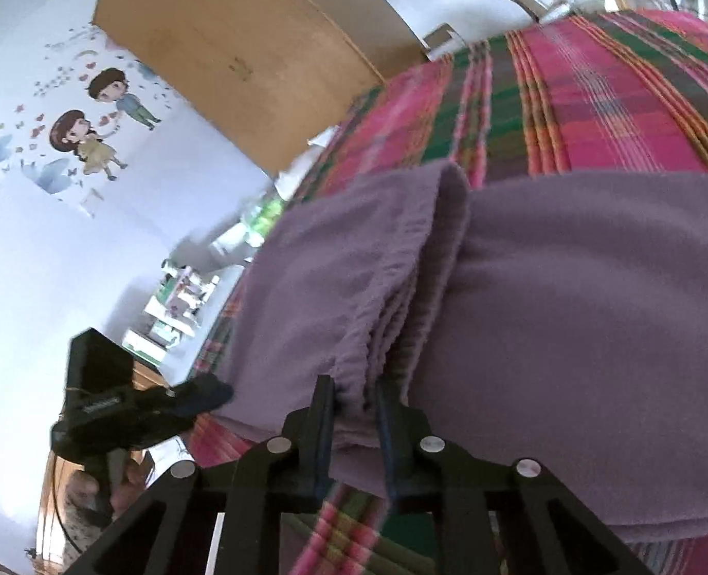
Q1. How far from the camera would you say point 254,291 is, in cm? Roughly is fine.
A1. About 27 cm

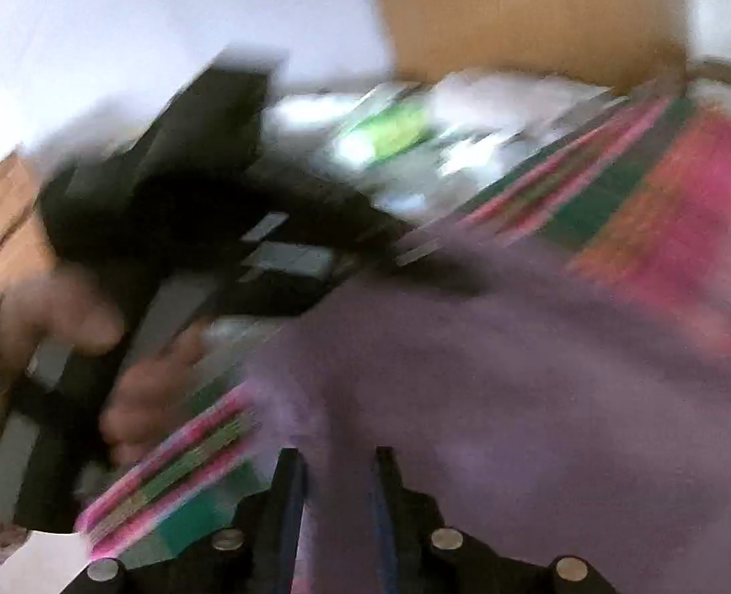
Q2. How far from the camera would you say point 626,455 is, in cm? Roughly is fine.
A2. About 13 cm

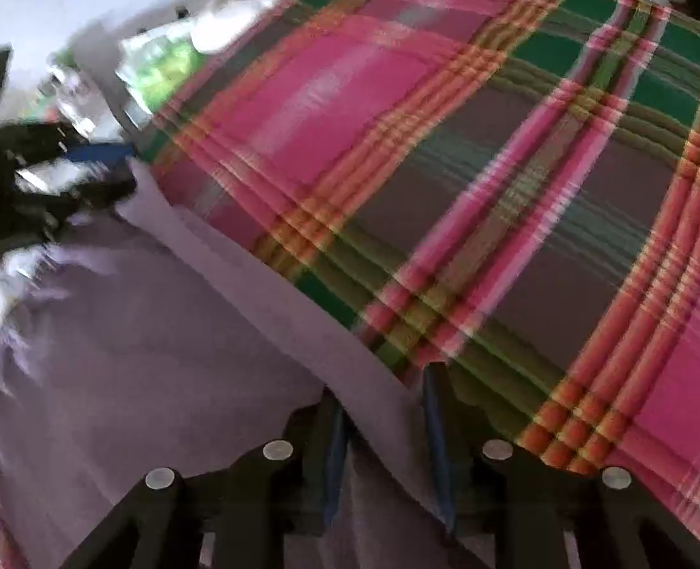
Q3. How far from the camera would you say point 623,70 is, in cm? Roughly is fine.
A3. About 15 cm

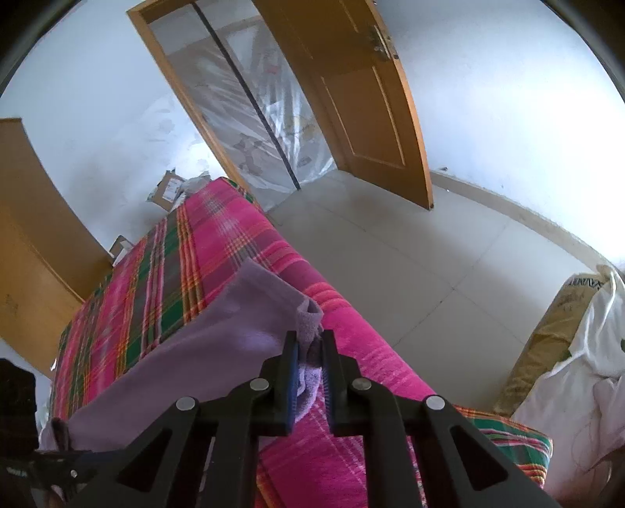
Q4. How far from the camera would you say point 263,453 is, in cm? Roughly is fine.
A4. About 10 cm

